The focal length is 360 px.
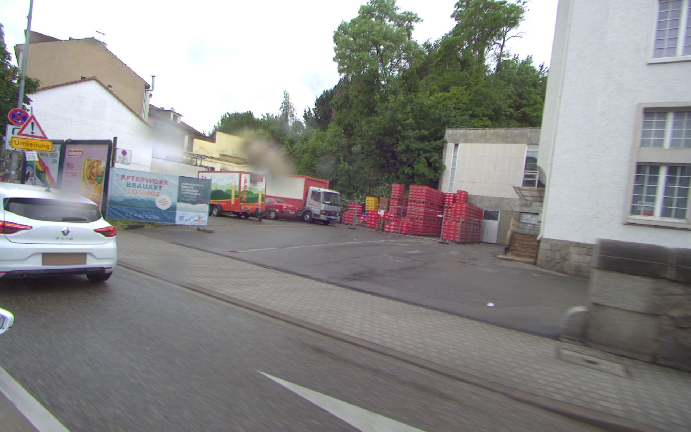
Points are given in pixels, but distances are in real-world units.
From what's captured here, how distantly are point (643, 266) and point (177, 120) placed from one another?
67720 millimetres

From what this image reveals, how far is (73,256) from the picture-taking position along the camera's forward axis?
4.89m

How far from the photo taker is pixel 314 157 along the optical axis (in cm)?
4486

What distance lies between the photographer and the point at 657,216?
12.3 m

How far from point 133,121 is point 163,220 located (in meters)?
25.2

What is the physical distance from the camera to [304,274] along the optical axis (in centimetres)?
861

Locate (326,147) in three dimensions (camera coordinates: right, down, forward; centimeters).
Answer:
(-237, -860, 4075)

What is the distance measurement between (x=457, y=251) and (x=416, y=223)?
14.5 m

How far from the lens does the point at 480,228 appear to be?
35146 mm

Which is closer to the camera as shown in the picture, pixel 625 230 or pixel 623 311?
pixel 623 311

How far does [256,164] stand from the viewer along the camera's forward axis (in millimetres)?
50845

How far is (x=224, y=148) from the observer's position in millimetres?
55633

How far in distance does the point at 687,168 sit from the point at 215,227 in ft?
58.7

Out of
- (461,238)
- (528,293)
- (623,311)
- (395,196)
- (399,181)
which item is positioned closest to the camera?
(623,311)

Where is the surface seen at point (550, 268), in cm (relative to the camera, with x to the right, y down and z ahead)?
(814, 166, 1425)

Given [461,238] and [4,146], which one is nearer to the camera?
[4,146]

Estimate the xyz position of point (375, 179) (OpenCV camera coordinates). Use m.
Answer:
(3.11, -4.87, 38.97)

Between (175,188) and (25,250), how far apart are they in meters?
9.51

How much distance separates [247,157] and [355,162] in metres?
23.1

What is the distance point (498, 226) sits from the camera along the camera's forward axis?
34.5 metres

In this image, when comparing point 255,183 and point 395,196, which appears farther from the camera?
point 395,196

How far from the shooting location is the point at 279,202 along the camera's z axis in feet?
78.5

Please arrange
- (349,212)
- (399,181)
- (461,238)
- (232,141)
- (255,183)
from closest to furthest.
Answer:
(255,183), (461,238), (349,212), (399,181), (232,141)
